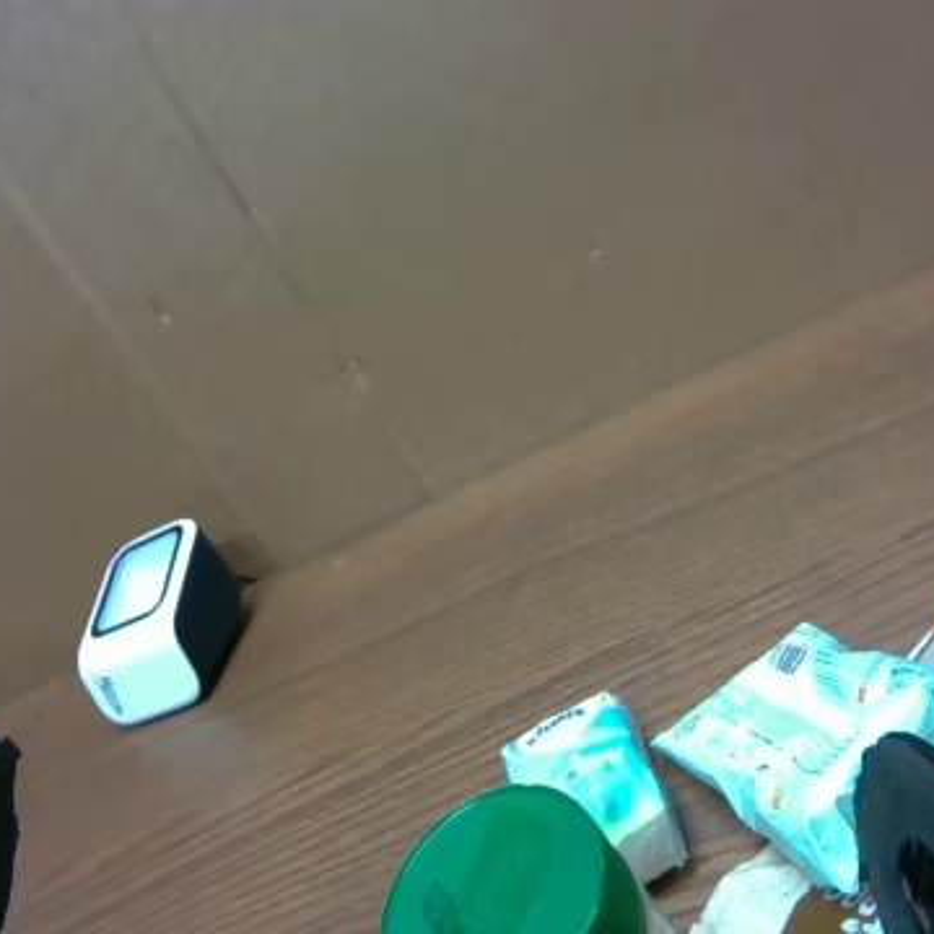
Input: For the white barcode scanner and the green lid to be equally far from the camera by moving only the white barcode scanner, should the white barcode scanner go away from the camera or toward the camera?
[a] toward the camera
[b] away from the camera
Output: a
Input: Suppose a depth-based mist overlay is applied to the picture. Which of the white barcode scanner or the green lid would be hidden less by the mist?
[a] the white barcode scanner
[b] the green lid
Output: b
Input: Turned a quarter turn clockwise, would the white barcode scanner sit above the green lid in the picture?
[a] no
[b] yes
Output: b
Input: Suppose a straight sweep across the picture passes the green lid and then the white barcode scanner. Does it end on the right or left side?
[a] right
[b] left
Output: b
